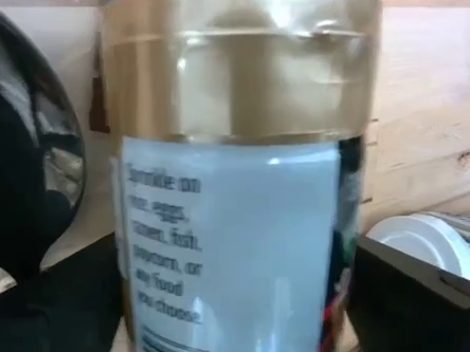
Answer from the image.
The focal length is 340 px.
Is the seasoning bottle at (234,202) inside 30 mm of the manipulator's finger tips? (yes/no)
No.
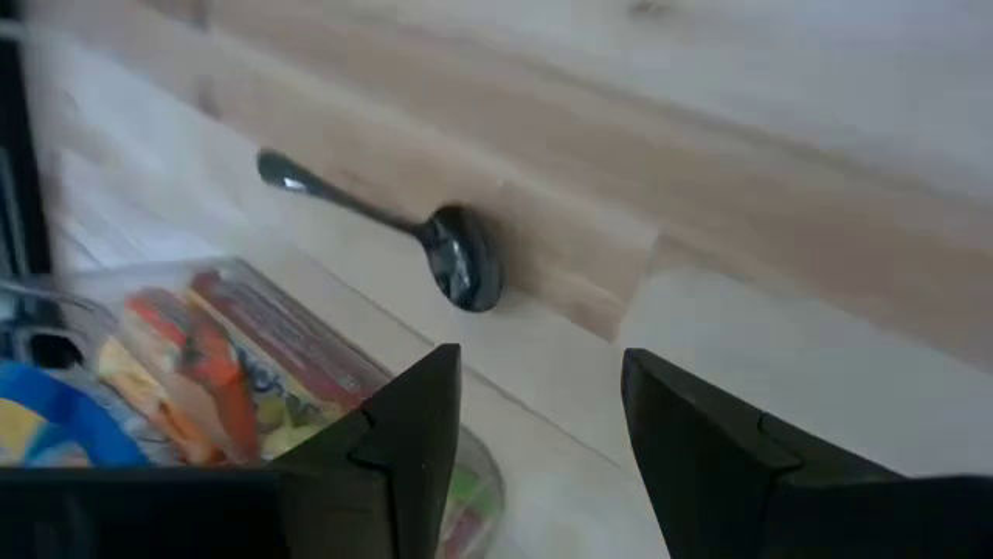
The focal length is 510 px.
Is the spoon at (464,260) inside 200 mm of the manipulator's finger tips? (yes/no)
Yes.
